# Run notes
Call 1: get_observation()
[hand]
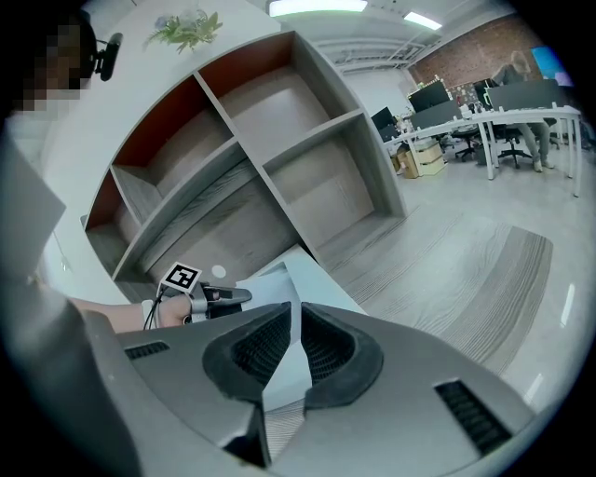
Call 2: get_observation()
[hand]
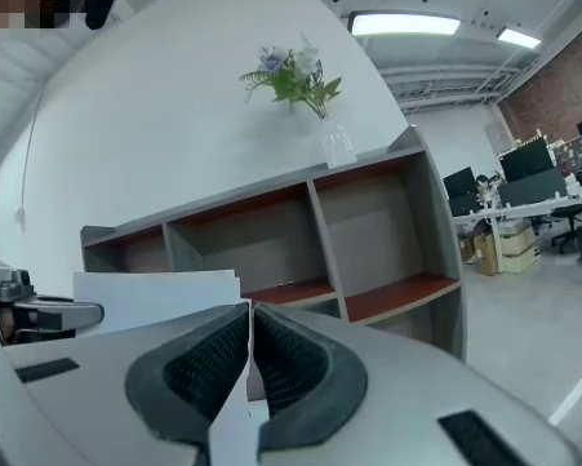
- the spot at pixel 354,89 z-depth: 481 mm
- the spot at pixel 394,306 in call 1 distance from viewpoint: 168 mm
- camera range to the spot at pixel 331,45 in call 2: 482 mm
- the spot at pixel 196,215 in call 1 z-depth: 348 mm
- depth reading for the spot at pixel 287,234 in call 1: 418 mm
